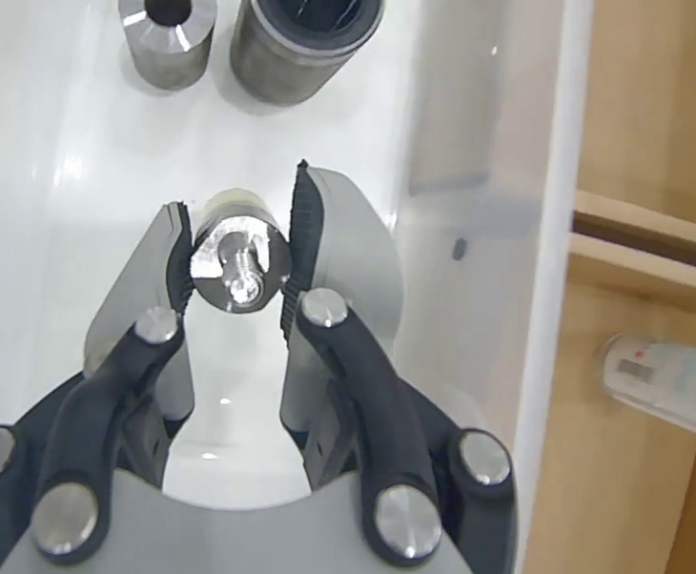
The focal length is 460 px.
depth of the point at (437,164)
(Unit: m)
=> About 0.223 m.
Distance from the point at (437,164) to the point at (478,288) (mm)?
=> Around 69 mm, point to point.
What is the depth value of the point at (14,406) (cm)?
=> About 19.4 cm from the camera.
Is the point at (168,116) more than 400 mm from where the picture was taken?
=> No
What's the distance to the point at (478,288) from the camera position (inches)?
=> 7.4 in from the camera.
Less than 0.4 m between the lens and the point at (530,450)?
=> Yes
